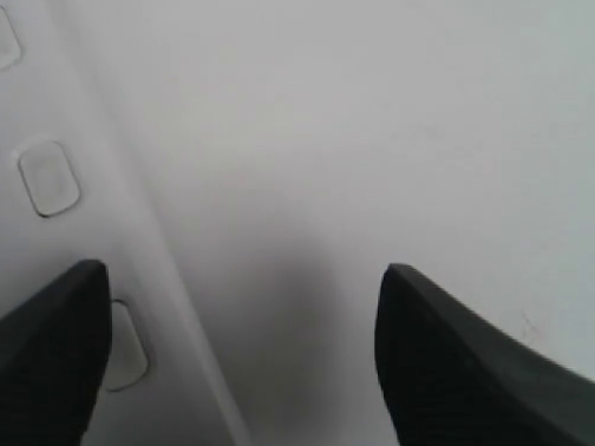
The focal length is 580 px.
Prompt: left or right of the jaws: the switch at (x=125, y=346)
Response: left

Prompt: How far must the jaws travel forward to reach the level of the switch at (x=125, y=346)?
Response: ~0.7 centimeters

